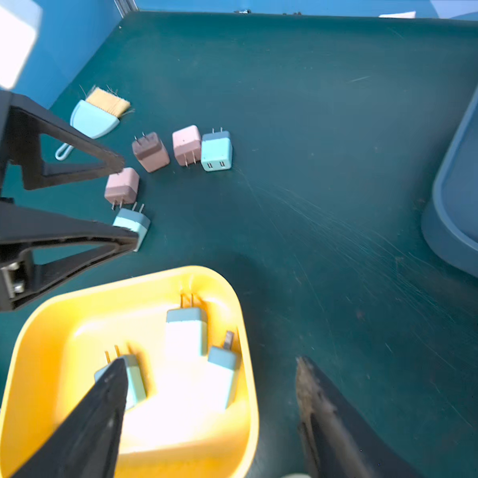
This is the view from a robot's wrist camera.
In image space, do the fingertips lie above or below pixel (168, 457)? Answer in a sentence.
The fingertips appear above pixel (168, 457) in the photo.

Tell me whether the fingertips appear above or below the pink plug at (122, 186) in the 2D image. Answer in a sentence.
The fingertips appear below the pink plug at (122, 186) in the 2D image.

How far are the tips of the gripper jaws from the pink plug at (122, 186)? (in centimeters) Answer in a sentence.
That's about 34.1 cm.

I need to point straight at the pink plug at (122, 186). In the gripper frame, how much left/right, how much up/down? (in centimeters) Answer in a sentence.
Shift 12.5 cm to the left and 3.8 cm down.

